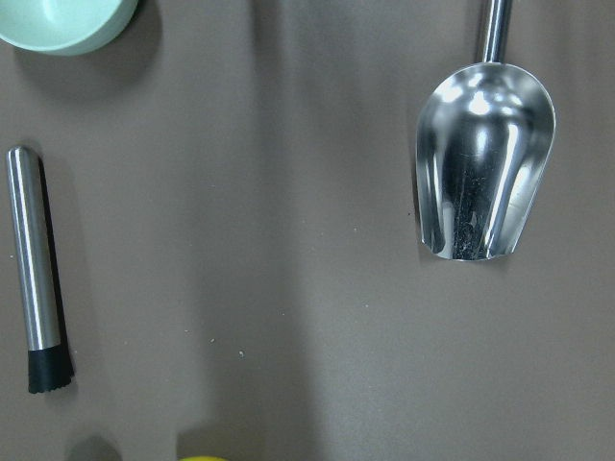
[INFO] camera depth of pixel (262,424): 37.5 centimetres
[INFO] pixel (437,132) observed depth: 32.5 centimetres
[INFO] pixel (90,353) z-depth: 38.7 centimetres
